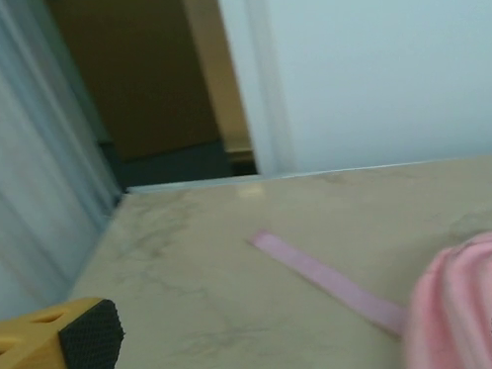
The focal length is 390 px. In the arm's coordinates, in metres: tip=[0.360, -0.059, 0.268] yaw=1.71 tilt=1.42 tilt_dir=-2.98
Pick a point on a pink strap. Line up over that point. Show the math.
Pink strap: at (323, 281)
Going straight down, the gripper lands: below the image
Gap right in the image ≈ -0.011 m
Gap up in the image ≈ 0.210 m
Image right, in the arm's axes = (cos(yaw), sin(yaw)) = (cos(1.71), sin(1.71)) = (-0.139, 0.990)
Image up, in the arm's axes = (-sin(yaw), cos(yaw)) = (-0.990, -0.139)
Move = gap right × image right + gap up × image up = -0.011 × (-0.139, 0.990) + 0.210 × (-0.990, -0.139) = (-0.206, -0.040) m
Target = tip + move = (0.360, -0.059) + (-0.206, -0.040) = (0.154, -0.099) m
Length of the move = √((-0.206)² + (-0.040)²) = 0.210 m
Lined up before moving (within 0.02 m)? 0.210 ≥ 0.02, so no
